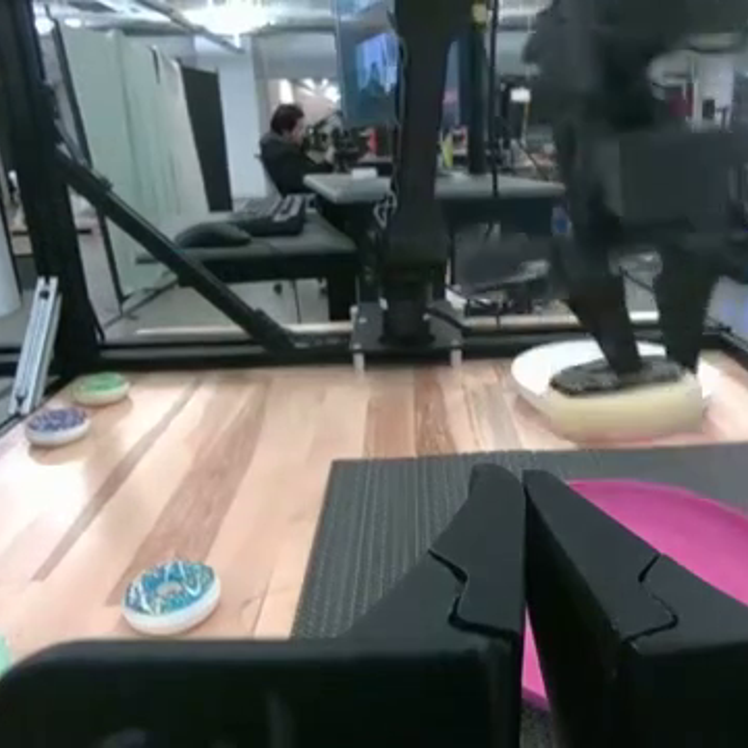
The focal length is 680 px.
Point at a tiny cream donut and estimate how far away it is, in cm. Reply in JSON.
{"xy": [173, 593], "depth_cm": 35.5}
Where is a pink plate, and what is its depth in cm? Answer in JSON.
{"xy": [705, 532], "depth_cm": 40.1}
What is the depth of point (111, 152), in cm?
251.7
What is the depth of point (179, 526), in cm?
44.5
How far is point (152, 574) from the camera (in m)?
0.367
